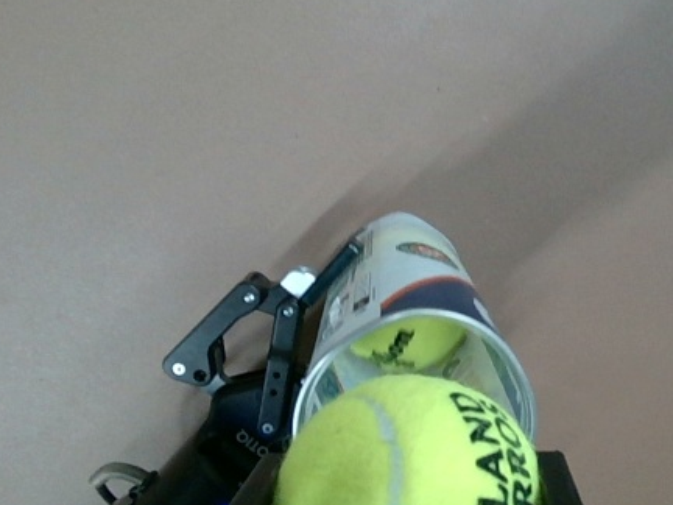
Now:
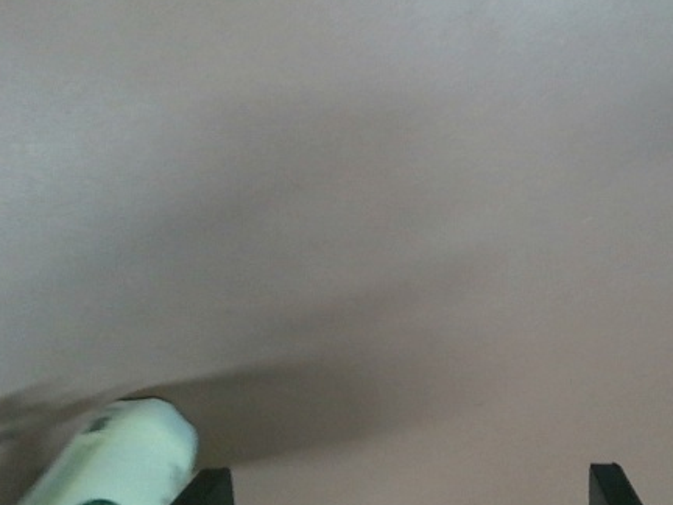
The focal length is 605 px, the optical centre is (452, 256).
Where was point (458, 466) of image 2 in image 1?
out of view
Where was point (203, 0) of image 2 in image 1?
out of view
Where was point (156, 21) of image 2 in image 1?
out of view
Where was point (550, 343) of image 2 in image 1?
out of view
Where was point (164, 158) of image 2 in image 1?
out of view
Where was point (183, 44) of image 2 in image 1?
out of view
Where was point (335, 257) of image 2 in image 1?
out of view
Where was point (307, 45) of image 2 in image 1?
out of view
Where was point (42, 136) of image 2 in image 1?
out of view
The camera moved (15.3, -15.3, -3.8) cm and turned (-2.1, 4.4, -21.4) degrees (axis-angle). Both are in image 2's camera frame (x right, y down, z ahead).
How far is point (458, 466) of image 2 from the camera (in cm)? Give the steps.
In image 1: out of view, so can't triangulate
Estimated depth ≈ 45.6 cm
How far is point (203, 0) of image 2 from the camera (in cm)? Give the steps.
In image 1: out of view, so can't triangulate
Estimated depth ≈ 33.9 cm
